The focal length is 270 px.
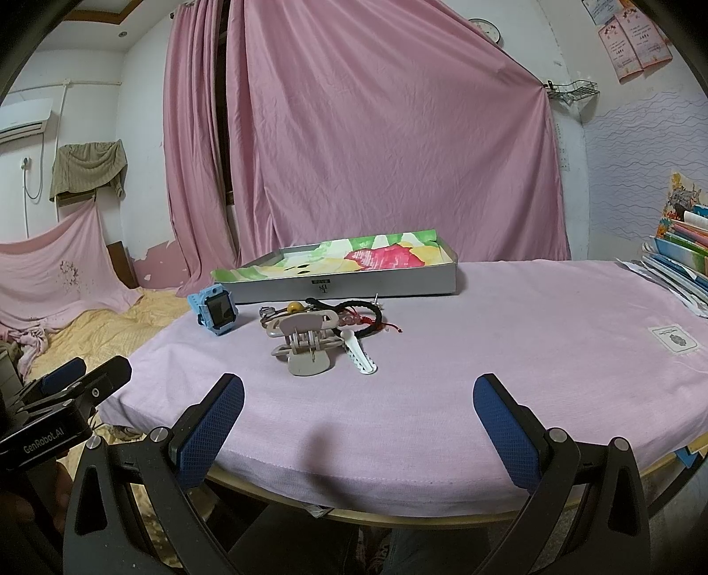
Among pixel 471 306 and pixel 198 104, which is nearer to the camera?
pixel 471 306

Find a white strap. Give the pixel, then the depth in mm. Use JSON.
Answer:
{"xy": [361, 354], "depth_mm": 217}

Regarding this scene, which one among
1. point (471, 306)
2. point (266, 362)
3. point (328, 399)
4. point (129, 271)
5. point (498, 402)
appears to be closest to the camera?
point (498, 402)

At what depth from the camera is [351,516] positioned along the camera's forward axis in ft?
0.398

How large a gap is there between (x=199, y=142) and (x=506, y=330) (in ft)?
5.555

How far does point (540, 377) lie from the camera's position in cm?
15.6

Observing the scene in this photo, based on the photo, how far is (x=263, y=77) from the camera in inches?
37.19

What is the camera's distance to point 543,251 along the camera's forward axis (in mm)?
1017

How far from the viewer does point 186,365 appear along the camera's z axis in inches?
8.77

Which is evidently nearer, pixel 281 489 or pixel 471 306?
pixel 281 489

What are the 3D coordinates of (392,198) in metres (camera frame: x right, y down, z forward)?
(0.155, -0.422, 1.094)

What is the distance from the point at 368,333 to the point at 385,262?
24.5cm

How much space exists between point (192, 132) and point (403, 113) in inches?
48.34

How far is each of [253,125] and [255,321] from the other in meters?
1.205

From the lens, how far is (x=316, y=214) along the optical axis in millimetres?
1140

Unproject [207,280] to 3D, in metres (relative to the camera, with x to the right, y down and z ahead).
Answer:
(-1.006, -0.123, 1.647)

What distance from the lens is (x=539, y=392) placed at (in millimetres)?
143

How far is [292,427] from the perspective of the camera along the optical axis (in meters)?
0.152
